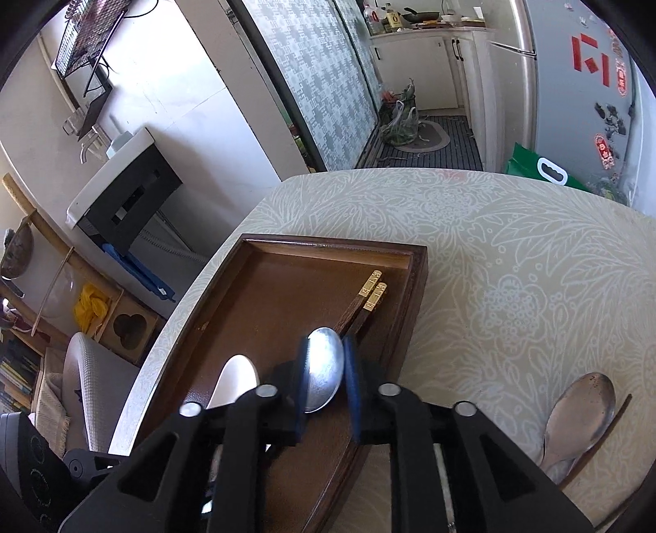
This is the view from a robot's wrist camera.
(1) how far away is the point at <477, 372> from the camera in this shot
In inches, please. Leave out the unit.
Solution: 4.9
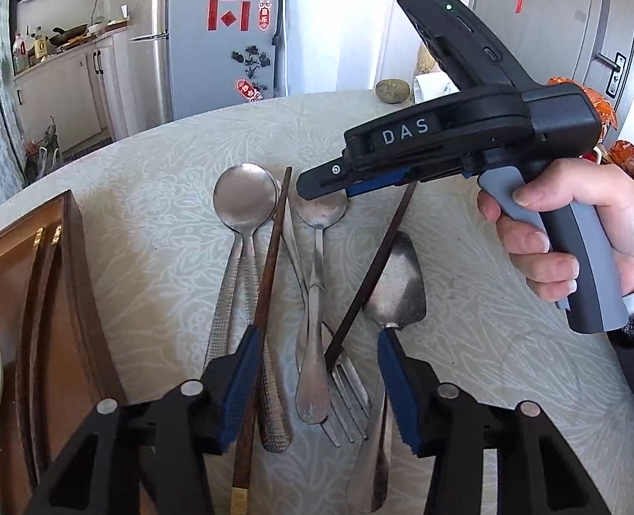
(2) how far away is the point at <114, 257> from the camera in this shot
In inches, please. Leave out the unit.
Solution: 6.6
